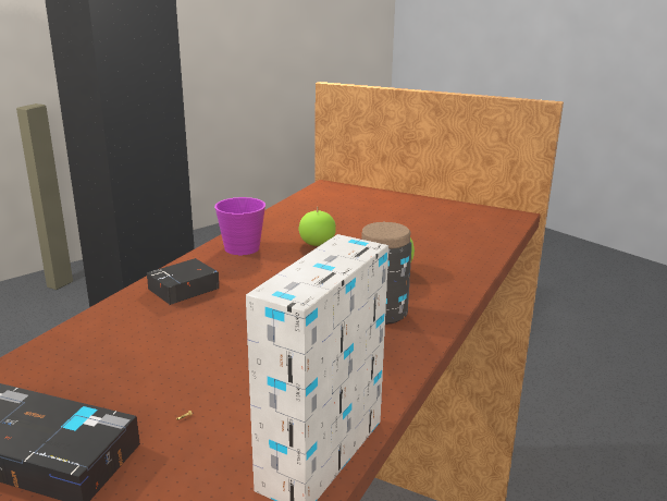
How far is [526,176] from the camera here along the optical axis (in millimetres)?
1360

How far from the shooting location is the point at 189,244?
2141 mm

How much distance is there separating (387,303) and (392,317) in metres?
0.024

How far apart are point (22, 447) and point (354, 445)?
325 millimetres

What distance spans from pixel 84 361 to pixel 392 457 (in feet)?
3.651

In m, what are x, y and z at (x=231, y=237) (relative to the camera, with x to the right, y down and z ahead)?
(-0.175, -0.021, 1.147)

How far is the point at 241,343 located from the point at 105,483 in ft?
0.937

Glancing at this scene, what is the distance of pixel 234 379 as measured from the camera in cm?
81.4

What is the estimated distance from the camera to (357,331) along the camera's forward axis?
2.087ft

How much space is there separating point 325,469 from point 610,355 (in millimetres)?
2041

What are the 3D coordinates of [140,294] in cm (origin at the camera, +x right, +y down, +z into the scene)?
(-29.5, 6.7, 101.8)

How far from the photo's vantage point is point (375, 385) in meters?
0.708

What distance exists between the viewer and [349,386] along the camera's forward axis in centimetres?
64.7

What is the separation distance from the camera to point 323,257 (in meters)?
0.631

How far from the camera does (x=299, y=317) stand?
1.765 feet

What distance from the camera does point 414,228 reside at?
1.292 meters

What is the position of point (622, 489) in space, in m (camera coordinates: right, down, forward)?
(0.756, 0.625, 1.807)
